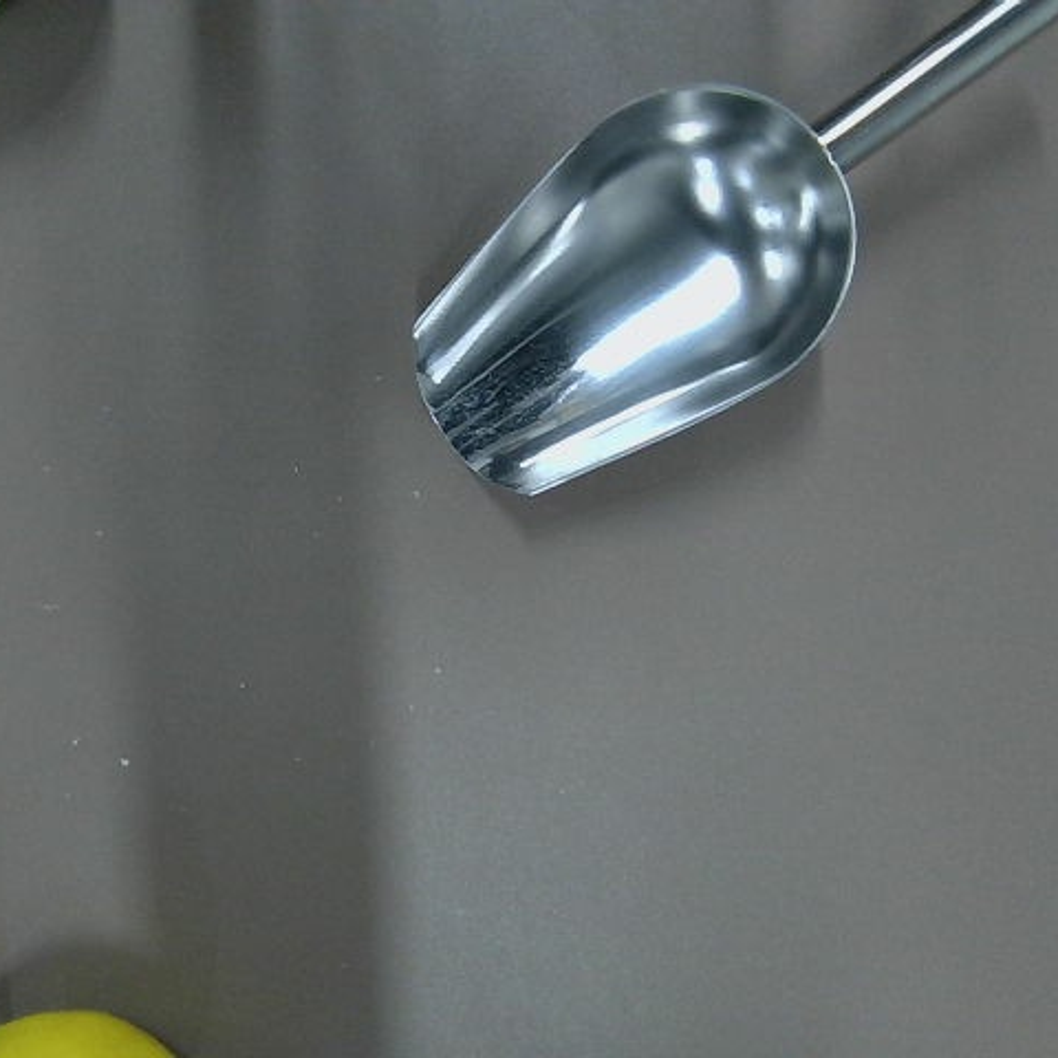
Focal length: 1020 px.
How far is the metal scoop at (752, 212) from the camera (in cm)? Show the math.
Real span ≈ 8.7 cm
Endpoints: (642, 102), (841, 301)
Span in pixels = √((841 − 642)² + (301 − 102)²) = 281 px
Depth = focal length × real span / span in pixels = 1020 × 8.7 / 281 = 31.6 cm
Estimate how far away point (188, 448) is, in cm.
36.7
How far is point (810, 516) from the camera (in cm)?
35.8
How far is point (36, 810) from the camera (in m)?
0.373
